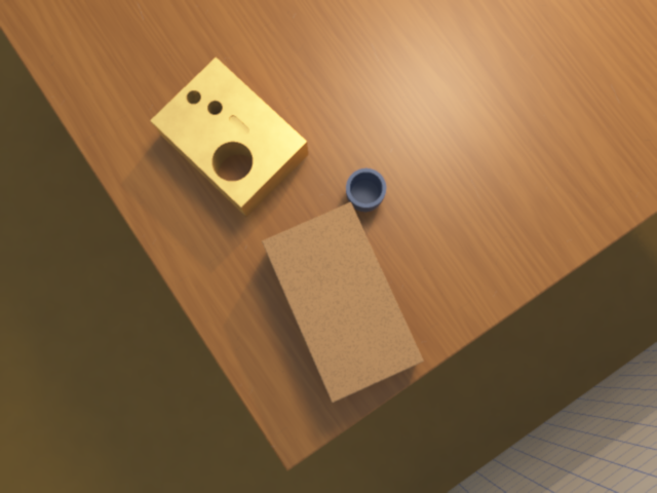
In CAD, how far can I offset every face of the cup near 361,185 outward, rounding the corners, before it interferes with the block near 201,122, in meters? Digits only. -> 0.065
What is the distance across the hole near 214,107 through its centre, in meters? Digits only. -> 0.019
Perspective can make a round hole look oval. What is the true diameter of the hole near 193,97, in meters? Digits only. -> 0.018
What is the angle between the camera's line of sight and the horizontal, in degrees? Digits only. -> 81
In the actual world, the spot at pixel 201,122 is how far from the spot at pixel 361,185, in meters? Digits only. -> 0.214
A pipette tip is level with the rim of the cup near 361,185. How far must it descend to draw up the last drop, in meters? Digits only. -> 0.034
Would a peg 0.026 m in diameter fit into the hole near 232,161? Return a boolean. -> true
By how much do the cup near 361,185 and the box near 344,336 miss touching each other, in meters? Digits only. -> 0.007
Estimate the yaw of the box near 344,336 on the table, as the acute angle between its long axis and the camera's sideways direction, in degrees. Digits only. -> 66
